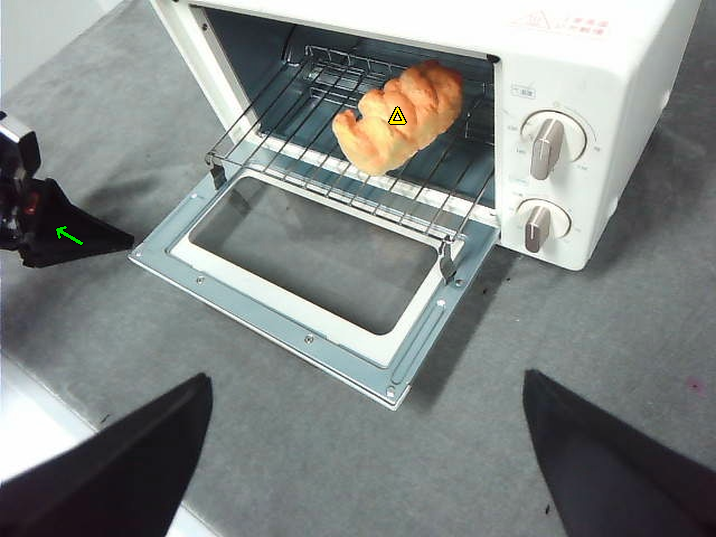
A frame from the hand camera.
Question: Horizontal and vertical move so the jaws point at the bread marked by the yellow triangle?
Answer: 0.9 inches to the right and 1.6 inches up

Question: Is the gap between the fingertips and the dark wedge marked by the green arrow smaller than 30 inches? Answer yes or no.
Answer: yes

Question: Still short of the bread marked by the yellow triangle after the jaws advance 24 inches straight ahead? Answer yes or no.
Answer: no

